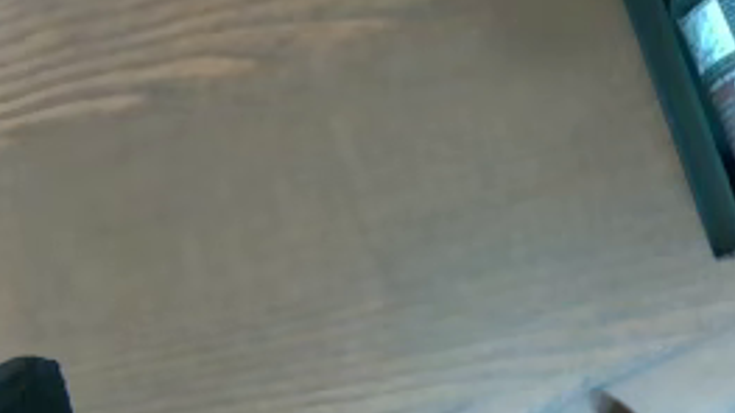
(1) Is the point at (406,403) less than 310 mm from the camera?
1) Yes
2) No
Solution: 2) No
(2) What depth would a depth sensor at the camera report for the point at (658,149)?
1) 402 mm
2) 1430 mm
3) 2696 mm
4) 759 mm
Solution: 1) 402 mm
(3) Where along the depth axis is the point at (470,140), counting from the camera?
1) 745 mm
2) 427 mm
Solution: 2) 427 mm
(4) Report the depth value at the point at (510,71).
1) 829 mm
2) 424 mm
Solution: 2) 424 mm
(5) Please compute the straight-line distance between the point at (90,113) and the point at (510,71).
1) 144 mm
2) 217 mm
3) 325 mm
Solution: 2) 217 mm
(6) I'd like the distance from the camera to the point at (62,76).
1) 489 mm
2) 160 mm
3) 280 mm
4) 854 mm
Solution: 1) 489 mm
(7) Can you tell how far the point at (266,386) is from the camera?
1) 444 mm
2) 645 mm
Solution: 1) 444 mm
